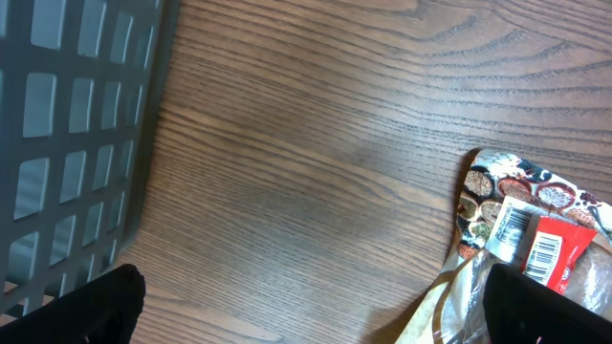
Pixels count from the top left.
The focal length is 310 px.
Give the straight-line distance between the grey plastic basket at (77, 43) and the tool tip. -> 13.9cm from the fingertips.
